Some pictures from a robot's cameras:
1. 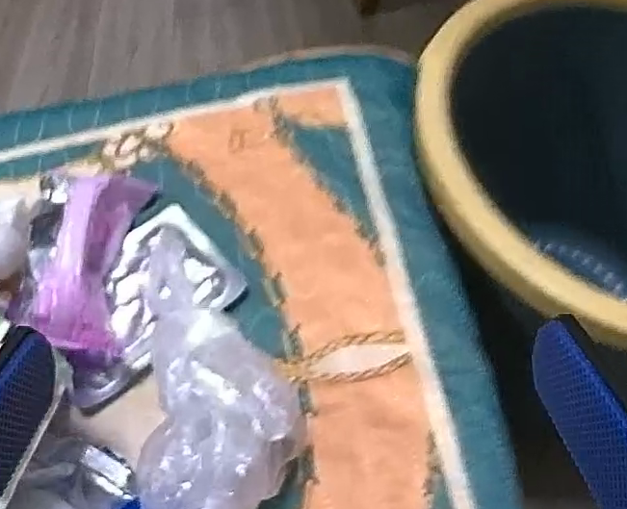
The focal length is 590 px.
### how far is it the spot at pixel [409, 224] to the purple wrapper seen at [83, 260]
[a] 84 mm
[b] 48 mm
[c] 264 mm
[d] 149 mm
d

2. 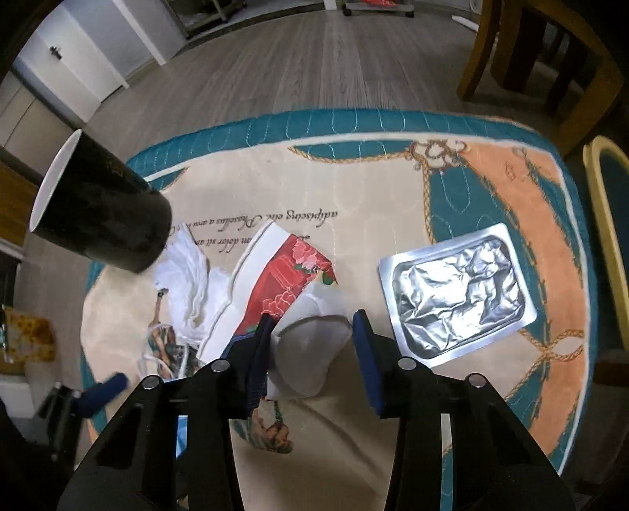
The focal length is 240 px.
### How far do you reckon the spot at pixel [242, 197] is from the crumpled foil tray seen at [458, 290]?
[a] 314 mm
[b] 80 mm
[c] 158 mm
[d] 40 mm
c

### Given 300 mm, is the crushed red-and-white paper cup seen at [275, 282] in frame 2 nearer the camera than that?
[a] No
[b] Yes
b

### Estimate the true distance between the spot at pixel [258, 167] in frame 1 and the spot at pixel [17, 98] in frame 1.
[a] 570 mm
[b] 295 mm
a

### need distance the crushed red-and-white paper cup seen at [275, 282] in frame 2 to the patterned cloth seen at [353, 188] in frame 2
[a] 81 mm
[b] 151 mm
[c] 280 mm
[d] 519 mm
a

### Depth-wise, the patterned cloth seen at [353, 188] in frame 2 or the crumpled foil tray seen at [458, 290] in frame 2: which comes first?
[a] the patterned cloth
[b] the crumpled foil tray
b

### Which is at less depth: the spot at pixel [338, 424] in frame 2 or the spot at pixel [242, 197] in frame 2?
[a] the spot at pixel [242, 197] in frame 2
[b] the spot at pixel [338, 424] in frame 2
b

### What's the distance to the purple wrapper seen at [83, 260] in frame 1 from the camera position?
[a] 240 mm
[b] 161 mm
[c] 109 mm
a

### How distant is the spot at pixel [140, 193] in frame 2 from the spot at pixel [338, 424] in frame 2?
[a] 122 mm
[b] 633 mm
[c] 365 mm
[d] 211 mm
d

